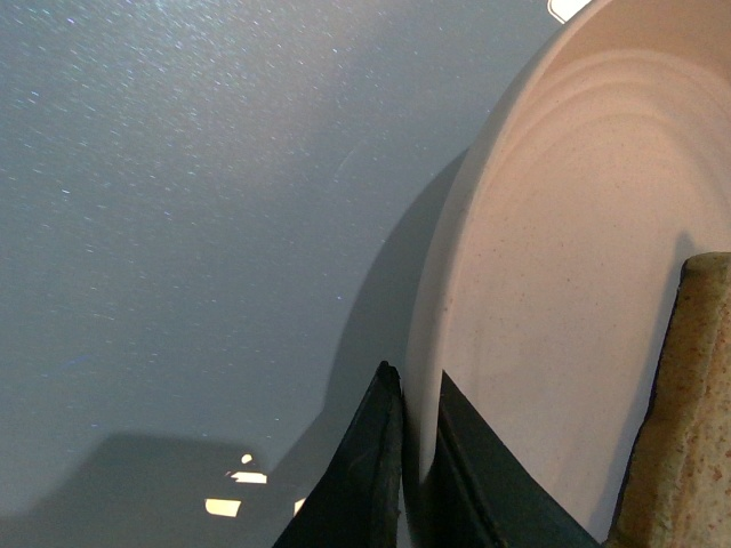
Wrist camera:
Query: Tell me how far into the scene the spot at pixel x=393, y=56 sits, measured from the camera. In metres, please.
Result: About 0.124 metres from the camera.
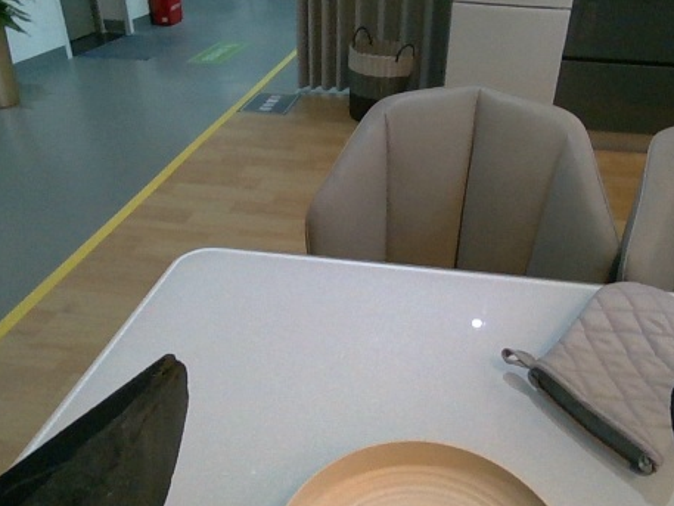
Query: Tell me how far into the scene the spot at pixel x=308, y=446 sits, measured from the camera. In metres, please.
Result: About 0.531 metres from the camera.
